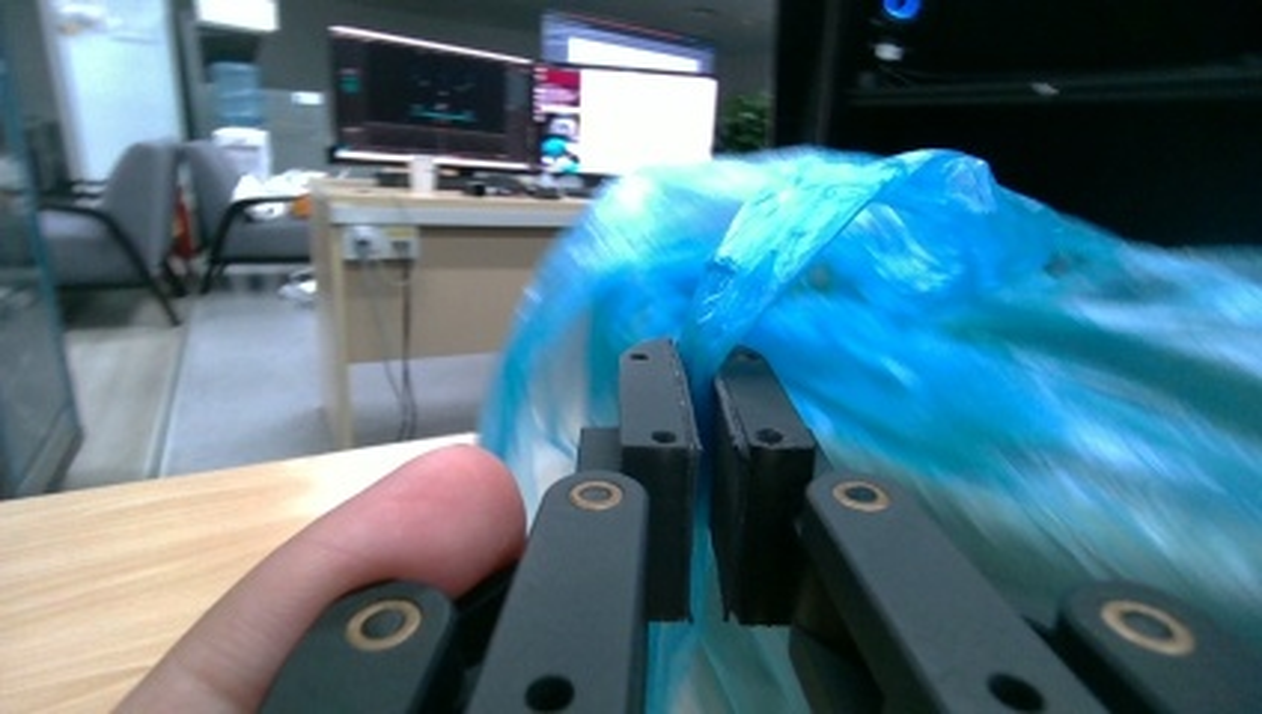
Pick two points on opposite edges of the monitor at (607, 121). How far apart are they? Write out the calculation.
Physical size ≈ 61.5 cm
Edges: (535, 117), (713, 127)
Size in pixels = √((713 - 535)² + (127 - 117)²) = 178 px
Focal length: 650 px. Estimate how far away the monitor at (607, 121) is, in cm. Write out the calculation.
Depth = focal length · physical size / size in pixels = 650 · 61.5 / 178 = 224.6 cm
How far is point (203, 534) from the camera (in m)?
0.39
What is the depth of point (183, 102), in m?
4.04
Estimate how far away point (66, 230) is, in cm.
249.9
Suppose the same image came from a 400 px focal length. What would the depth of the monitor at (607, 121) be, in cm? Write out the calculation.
Depth = focal length · physical size / size in pixels = 400 · 61.5 / 178 = 138.2 cm
